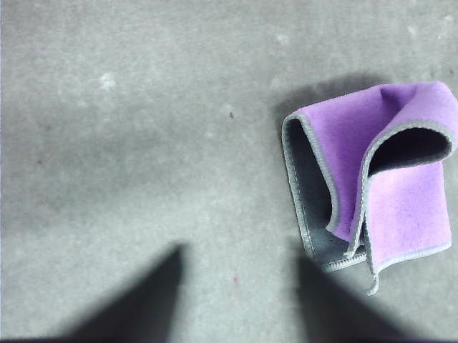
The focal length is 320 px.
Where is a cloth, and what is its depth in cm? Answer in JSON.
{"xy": [374, 218], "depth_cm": 23.6}
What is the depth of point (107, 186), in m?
0.198
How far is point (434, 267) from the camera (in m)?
0.288
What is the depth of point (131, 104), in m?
0.204
